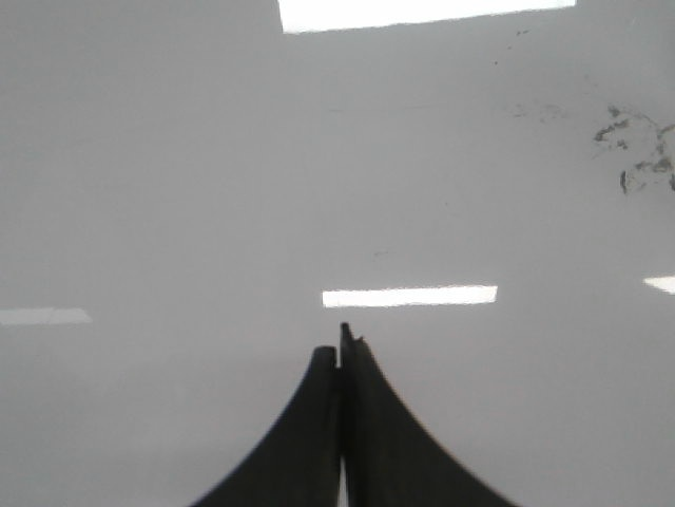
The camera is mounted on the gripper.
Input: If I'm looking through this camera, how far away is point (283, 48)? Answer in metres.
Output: 0.36 metres from the camera.
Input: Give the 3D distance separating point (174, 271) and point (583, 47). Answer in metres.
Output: The distance is about 0.31 metres.
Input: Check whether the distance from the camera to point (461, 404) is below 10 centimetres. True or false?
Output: False.
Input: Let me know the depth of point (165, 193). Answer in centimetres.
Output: Depth: 35 centimetres.
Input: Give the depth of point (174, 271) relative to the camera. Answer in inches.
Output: Roughly 13 inches.
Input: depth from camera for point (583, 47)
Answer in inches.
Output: Around 14 inches.
